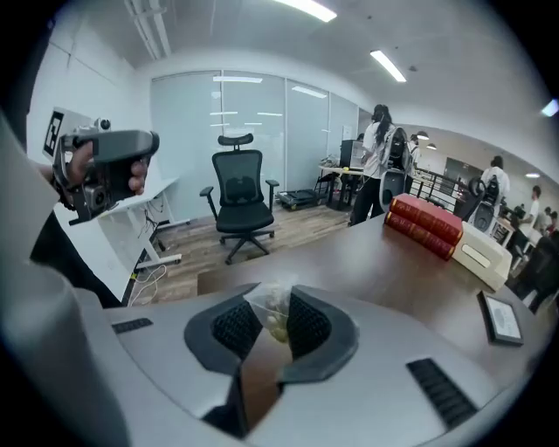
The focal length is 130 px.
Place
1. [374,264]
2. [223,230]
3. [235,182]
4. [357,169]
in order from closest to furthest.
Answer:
1. [374,264]
2. [223,230]
3. [235,182]
4. [357,169]

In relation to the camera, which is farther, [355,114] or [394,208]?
[355,114]

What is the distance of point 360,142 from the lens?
174.2 centimetres

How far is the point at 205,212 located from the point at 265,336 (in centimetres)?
238.2

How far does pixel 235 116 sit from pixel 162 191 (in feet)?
5.53

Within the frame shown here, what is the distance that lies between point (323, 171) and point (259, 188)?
1.91 meters

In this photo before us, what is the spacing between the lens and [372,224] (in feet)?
1.41

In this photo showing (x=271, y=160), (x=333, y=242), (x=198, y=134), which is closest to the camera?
(x=333, y=242)

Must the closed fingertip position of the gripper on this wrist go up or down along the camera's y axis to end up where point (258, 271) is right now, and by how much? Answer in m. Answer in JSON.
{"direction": "down", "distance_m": 0.059}

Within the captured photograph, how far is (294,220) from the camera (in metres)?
2.09

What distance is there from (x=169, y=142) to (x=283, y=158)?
2.00 meters

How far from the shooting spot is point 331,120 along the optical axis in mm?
2463

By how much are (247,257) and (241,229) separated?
1.472ft

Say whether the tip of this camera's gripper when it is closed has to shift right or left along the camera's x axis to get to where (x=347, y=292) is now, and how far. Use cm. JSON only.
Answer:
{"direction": "right", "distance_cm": 14.6}

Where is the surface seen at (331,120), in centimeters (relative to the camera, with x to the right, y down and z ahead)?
(125.0, -227.5, 247.7)

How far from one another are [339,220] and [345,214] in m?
0.31

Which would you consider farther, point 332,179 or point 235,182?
point 332,179

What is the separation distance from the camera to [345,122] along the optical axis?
2.64 metres

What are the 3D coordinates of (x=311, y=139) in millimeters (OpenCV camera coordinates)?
(730, -1712, 2488)

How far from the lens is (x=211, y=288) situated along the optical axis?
234mm

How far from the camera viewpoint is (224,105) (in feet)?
5.29

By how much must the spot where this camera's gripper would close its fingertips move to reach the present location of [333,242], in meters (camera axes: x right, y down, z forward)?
(0.167, 0.009, 0.249)

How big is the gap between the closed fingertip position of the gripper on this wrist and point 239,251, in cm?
145.5

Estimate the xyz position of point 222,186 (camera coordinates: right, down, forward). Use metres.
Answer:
(-0.596, -0.372, 1.365)

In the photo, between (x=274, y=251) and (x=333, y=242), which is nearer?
(x=333, y=242)

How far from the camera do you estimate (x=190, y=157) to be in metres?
1.74

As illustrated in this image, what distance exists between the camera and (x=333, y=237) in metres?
0.38
